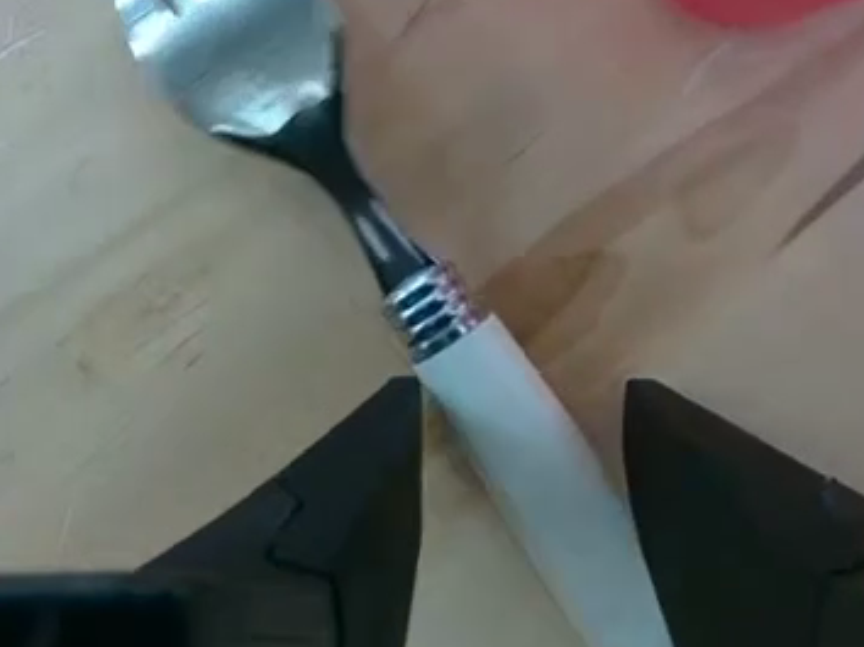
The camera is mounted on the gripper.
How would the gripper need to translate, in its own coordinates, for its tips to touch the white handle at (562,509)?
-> Right by 0.4 centimetres, down by 0.8 centimetres, back by 1.2 centimetres.
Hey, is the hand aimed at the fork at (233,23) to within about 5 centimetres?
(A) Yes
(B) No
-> B
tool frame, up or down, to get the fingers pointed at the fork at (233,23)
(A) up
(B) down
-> A
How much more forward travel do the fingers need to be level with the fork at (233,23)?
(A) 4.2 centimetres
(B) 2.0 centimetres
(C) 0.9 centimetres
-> C
